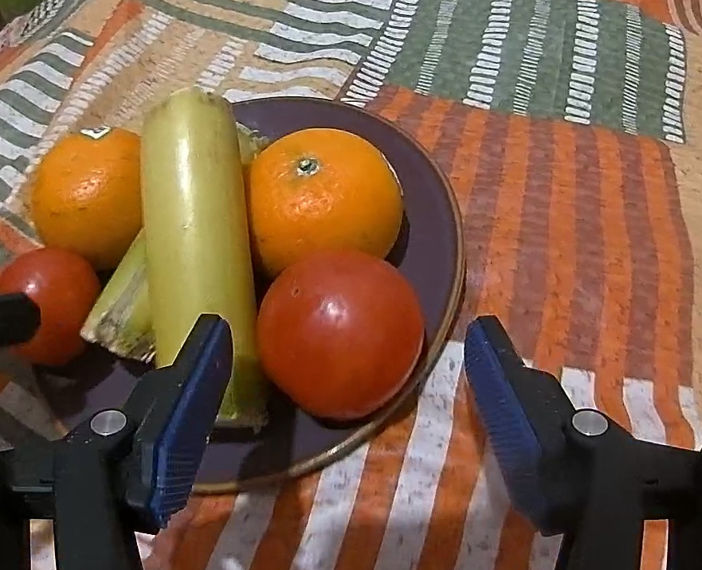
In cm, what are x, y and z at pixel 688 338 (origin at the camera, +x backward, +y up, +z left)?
(-15.6, -2.6, -12.8)

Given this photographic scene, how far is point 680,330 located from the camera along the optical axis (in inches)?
6.22

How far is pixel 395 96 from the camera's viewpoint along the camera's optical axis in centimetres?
27.7

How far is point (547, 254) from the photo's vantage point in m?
0.182

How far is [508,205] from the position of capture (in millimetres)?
201

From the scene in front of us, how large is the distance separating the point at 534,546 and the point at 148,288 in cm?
14.9

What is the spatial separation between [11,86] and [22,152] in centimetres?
6.9

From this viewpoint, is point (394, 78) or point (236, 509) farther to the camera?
point (394, 78)

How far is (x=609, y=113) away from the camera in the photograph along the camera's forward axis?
267 millimetres

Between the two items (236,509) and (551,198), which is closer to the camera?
(236,509)

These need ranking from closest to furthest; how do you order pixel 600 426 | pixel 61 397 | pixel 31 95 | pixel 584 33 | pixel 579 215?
pixel 600 426, pixel 61 397, pixel 579 215, pixel 584 33, pixel 31 95

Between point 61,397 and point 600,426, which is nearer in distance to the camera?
point 600,426

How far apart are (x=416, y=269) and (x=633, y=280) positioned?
86mm

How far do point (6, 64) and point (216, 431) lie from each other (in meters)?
0.392

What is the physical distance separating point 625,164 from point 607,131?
0.029 meters

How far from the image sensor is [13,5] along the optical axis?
982mm

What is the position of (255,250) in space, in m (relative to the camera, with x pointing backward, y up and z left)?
(-0.167, 0.012, 0.033)

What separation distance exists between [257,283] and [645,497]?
0.143 meters

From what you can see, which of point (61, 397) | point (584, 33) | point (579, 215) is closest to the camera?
point (61, 397)

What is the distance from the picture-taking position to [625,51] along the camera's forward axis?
10.46 inches

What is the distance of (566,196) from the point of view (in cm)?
19.9

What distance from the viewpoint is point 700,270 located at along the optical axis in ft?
0.549

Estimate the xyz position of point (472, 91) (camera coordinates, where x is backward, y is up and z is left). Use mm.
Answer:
(-281, 118, -76)
